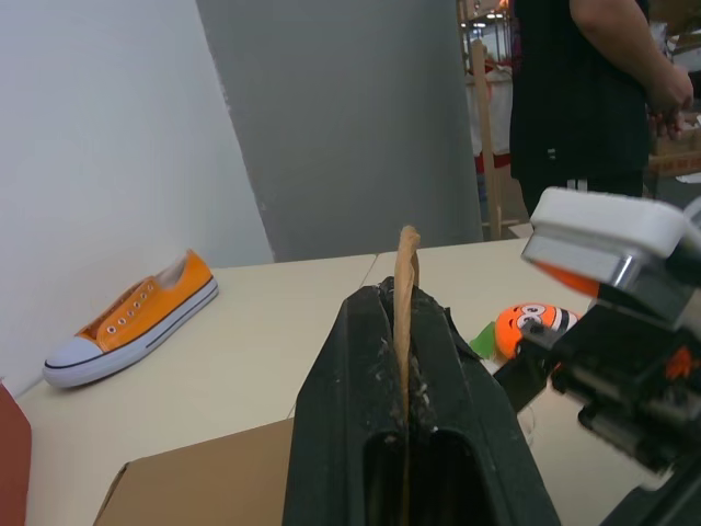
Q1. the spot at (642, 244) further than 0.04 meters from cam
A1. Yes.

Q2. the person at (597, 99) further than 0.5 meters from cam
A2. Yes.

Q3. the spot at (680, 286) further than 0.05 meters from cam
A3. Yes.

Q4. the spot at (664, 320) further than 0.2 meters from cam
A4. No.

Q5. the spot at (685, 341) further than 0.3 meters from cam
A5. No.

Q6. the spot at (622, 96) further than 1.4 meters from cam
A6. No.

